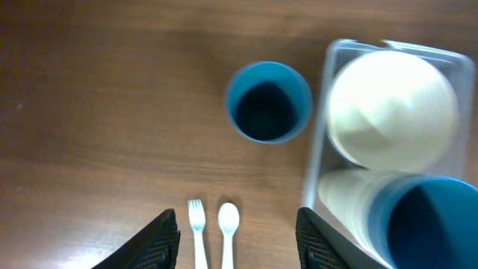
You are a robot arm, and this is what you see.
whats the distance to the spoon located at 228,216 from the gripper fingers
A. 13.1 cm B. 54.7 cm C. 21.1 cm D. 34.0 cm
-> D. 34.0 cm
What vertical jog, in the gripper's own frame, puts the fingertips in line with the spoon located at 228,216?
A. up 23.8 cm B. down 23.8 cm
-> B. down 23.8 cm
